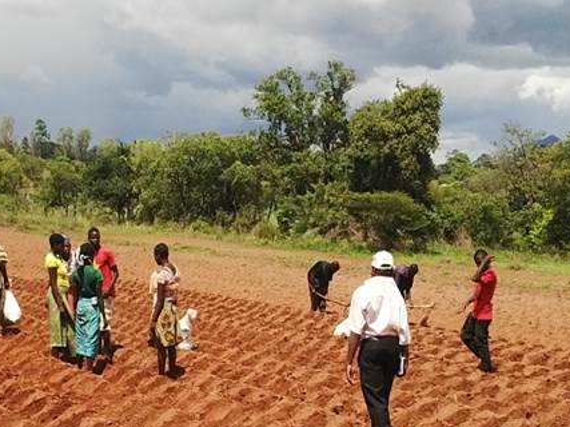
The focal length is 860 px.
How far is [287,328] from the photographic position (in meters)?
11.7

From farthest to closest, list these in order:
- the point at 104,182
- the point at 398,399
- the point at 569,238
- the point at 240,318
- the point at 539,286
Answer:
the point at 104,182
the point at 569,238
the point at 539,286
the point at 240,318
the point at 398,399

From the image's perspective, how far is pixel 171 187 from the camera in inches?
1602

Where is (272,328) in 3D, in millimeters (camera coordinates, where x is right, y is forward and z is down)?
(-165, 11627, 1562)

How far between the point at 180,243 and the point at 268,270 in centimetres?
836

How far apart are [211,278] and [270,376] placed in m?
11.0

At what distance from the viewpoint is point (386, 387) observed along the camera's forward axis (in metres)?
6.18

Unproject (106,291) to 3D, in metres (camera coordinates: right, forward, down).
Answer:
(-1.93, 9.23, 0.84)

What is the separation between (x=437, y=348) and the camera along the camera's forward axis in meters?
10.4

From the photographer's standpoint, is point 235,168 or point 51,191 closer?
point 235,168

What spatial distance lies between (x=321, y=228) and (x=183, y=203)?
9.89 meters

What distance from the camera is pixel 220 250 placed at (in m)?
27.9

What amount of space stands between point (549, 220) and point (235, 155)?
14079 millimetres

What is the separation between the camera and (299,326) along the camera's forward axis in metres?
11.9

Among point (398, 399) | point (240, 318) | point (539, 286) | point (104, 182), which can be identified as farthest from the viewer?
point (104, 182)

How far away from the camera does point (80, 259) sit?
29.5 ft

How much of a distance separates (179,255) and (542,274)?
33.8 ft

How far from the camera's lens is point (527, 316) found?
47.4 feet

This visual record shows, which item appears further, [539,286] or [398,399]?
[539,286]

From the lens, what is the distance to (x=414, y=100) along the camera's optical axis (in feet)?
102

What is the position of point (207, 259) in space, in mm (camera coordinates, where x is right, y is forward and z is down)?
(-2194, 24235, 1301)

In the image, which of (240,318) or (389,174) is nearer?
(240,318)

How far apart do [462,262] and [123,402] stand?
20851mm
